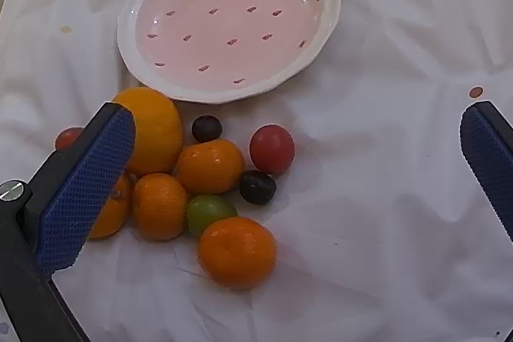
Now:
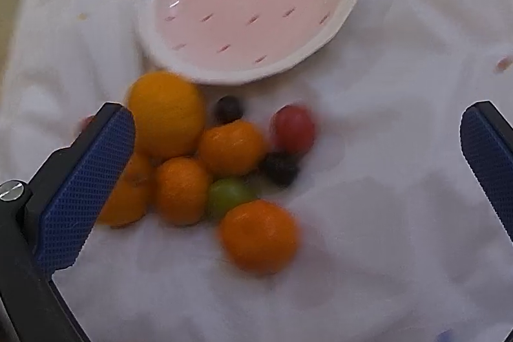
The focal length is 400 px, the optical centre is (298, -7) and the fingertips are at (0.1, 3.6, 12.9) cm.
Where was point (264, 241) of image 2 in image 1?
[242, 256]
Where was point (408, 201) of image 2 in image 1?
[383, 221]
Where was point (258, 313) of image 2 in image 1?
[236, 327]
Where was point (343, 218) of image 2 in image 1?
[320, 236]
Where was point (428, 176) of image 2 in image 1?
[404, 198]
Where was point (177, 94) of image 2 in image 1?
[160, 110]
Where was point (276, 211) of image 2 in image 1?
[255, 227]
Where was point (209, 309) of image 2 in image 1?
[186, 322]
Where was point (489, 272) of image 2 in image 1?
[463, 288]
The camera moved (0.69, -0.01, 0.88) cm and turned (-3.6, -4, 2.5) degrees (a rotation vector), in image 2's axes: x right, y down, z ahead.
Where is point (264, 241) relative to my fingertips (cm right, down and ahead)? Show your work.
In image 1: (242, 256)
Lens distortion: too large to triangulate
Depth by eye ~ 18.0 cm
Right of the camera ~ -1.8 cm
Down from the camera ~ 13.0 cm
Offset = (right, down, depth) - fingertips = (-1.8, 13.0, 18.0) - (0.1, 3.6, 12.9) = (-1.9, 9.4, 5.1) cm
Between the fingers? no
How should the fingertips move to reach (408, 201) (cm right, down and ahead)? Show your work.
In image 1: (383, 221)
Lens distortion: too large to triangulate
Depth by eye ~ 18.6 cm
Right of the camera ~ 5.8 cm
Down from the camera ~ 11.0 cm
Offset = (right, down, depth) - fingertips = (5.8, 11.0, 18.6) - (0.1, 3.6, 12.9) = (5.7, 7.4, 5.7) cm
Between the fingers? no
